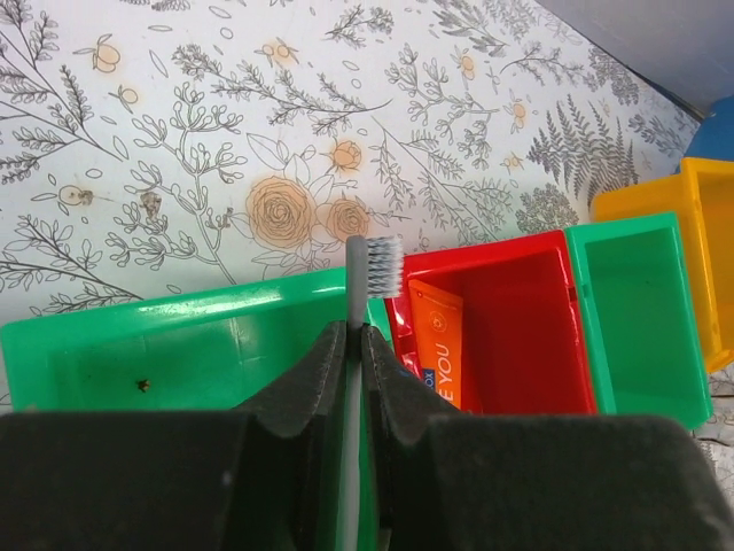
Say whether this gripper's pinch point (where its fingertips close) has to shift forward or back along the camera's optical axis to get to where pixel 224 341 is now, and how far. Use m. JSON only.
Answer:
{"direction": "forward", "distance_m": 0.068}

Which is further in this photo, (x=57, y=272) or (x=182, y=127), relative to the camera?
(x=182, y=127)

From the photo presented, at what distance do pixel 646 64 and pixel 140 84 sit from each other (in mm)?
483

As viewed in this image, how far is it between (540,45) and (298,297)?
13.38 inches

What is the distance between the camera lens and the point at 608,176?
1.318 feet

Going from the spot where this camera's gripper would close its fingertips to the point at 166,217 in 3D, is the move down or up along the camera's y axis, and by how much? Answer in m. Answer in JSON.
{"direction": "up", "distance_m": 0.048}

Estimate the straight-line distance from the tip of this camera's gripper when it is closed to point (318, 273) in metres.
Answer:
0.029

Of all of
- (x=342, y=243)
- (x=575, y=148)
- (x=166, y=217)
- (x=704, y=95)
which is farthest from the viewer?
(x=704, y=95)

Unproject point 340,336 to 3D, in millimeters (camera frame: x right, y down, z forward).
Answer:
(-5, 16, 128)

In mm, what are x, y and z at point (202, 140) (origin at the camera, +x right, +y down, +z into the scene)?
(-78, -70, 225)

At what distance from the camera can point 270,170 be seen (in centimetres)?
24.2

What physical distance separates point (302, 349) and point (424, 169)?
0.144 metres

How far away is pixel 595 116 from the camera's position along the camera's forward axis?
40.1 centimetres

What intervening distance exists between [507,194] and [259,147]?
18.8 centimetres

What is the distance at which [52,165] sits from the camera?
0.192 metres

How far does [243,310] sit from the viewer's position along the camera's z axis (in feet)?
0.492

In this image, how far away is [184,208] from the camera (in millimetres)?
218

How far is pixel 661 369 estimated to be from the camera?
0.313 meters

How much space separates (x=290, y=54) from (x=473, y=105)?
14.0cm

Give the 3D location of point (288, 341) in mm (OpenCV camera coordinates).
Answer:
(-36, 32, 234)

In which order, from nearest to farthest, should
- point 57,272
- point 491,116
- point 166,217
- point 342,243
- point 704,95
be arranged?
point 57,272
point 166,217
point 342,243
point 491,116
point 704,95

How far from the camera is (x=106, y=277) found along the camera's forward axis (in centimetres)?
19.8

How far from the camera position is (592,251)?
0.338m

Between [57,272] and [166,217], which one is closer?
[57,272]

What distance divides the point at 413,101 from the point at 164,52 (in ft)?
0.501

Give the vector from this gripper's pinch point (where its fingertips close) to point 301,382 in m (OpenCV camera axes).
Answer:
(-0.010, 0.003, -0.057)

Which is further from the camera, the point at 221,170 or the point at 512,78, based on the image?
the point at 512,78
